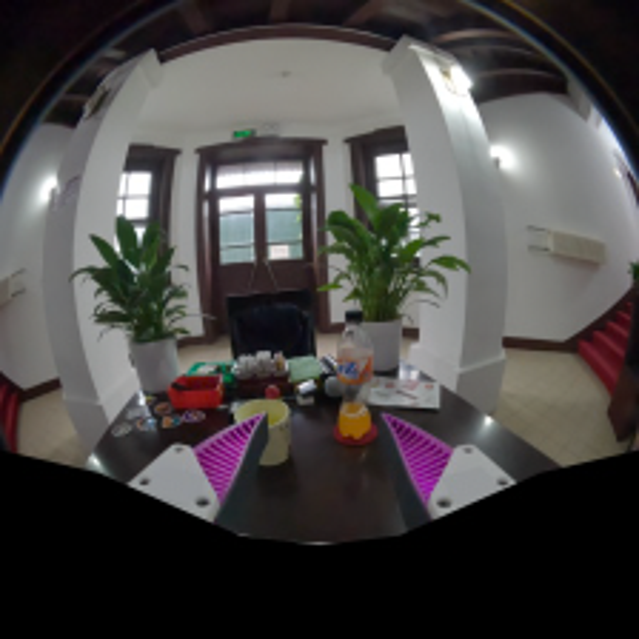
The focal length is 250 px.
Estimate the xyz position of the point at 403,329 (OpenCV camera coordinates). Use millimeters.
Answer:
(1215, 167, 3542)

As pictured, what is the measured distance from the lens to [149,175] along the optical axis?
106.64 inches

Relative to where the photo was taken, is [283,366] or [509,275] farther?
[509,275]

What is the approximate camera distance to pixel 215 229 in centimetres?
343.6

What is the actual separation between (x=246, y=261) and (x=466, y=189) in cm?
326.5

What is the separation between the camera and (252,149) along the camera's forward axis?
2.99 meters

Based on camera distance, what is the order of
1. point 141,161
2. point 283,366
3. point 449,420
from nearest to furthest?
point 449,420 → point 283,366 → point 141,161

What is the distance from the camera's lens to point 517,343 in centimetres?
248.1

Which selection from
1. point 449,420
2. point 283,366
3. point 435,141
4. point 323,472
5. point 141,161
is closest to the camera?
point 323,472

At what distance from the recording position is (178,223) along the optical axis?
300.1 cm

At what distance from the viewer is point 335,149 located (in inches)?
124.44

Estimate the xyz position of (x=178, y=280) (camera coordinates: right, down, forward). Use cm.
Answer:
(-208.2, -54.2, 317.9)

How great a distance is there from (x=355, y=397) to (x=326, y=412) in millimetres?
154

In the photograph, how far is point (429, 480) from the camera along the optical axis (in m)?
0.07

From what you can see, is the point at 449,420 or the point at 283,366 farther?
the point at 283,366

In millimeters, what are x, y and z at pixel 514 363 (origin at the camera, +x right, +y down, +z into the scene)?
(2115, 498, 2061)

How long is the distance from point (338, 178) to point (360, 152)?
0.58 meters

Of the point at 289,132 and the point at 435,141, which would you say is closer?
the point at 435,141

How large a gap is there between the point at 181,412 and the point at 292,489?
369 mm

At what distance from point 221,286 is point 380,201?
2790mm

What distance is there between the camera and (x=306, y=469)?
0.36 metres

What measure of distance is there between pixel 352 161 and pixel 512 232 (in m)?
2.52

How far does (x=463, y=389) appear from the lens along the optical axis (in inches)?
48.02
